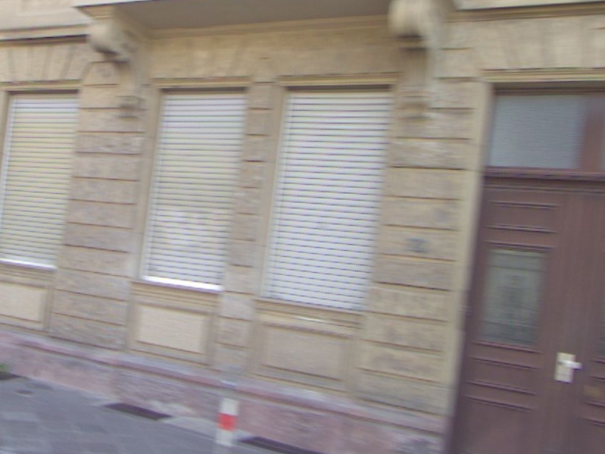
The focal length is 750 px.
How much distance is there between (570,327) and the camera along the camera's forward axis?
7021 millimetres

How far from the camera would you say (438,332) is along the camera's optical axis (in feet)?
23.0

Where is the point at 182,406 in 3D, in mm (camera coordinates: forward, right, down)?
(7654, -1238, 1799)

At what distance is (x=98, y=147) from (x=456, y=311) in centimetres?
424

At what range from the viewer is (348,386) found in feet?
23.8

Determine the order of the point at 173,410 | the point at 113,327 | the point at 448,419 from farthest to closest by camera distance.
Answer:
the point at 113,327 > the point at 173,410 > the point at 448,419

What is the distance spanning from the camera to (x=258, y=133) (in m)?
7.79

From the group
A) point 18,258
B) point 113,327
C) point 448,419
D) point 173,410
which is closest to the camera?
point 448,419

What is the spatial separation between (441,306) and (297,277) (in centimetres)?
148

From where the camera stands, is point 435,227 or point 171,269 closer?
point 435,227

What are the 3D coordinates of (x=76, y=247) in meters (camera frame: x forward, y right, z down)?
(8.43, -2.62, 0.22)

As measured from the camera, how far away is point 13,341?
28.0 feet

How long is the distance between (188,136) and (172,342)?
2.20m

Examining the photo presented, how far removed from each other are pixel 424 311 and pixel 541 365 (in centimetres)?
107

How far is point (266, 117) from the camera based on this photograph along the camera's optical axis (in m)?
7.76

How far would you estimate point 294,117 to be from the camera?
7.97 m

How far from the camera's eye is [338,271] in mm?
7650

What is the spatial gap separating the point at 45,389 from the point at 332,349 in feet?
10.4

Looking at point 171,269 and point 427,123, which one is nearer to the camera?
point 427,123

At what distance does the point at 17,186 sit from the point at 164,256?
2.37m

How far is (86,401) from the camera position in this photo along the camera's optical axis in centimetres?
755

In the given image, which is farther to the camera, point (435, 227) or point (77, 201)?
point (77, 201)

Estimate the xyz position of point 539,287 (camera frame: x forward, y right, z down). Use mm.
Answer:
(7137, 2016, 525)
